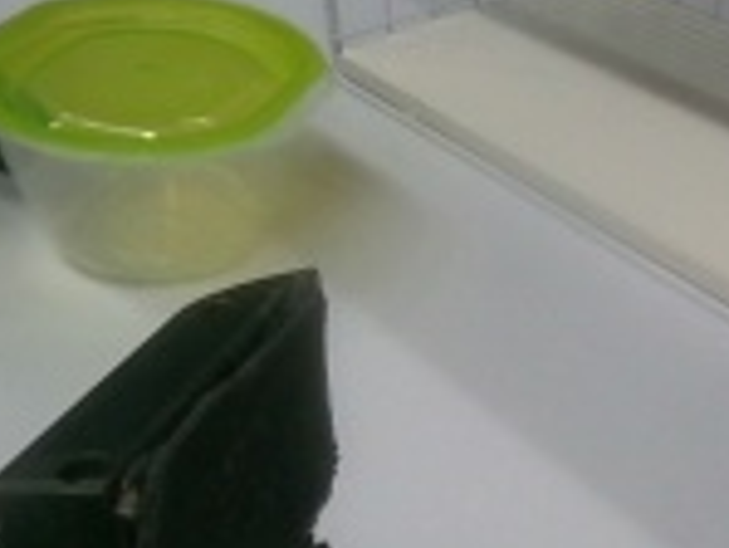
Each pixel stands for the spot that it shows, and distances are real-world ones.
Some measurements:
| the spot at pixel (178, 256) ↔ the spot at pixel (100, 163) distance | 1.7 in. |
| the spot at pixel (100, 163) z-depth | 13.3 in. |
| the spot at pixel (124, 114) depth | 14.4 in. |
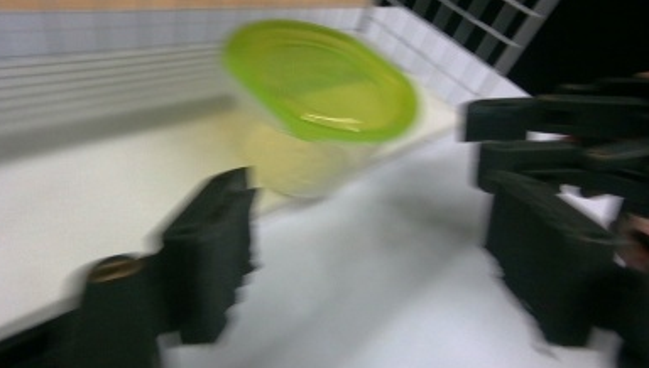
| the spot at pixel (252, 31) ↔ the spot at pixel (599, 157) distance | 6.8 in. |
| the spot at pixel (252, 31) z-depth | 7.6 in. |
| the spot at pixel (201, 242) depth | 2.7 in. |
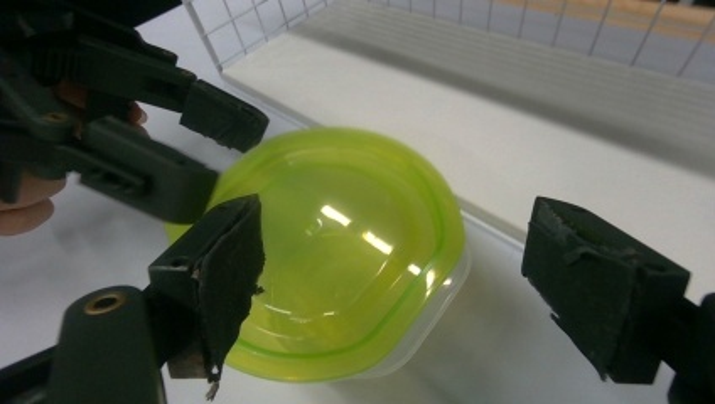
| the spot at pixel (88, 288) ↔ the spot at pixel (17, 194) distance | 2.9 in. |
| the spot at pixel (365, 384) z-depth | 6.1 in. |
| the spot at pixel (88, 288) depth | 8.2 in. |
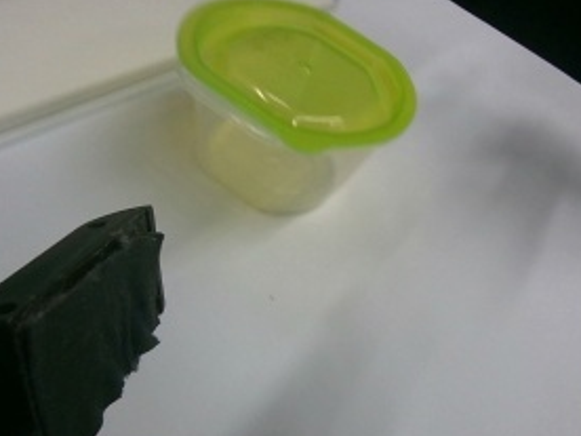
| the spot at pixel (512, 403) ↔ the spot at pixel (403, 60) distance | 10.5 in. |
| the spot at pixel (59, 173) z-depth | 7.8 in. |
| the spot at pixel (512, 403) depth | 7.4 in. |
